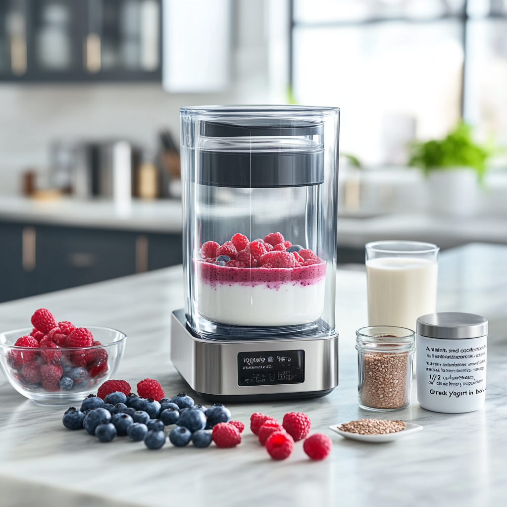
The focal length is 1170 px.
Tell me the distance between the camera and the blender.
Answer: 1012 mm
Camera distance of the glass of milk seen at <401, 281>?
Answer: 1129 mm
Work out how far the small white dish is from the camera's viewpoint.
Answer: 911 mm
Tell me how far into the scene the pile of blueberries sits, measured from the camera.
Answer: 929 mm
I'd like to know the distance between the glass of milk seen at <401, 281> and the small white dish seen at <380, 437>.
Answer: 251 mm
From this vantage point, how far off is the metal jar lid seen at <452, 325>?
Answer: 974 mm
depth of the white container
Answer: 975 mm
What's the camera depth reading for the point at <49, 353>?
Answer: 983 mm
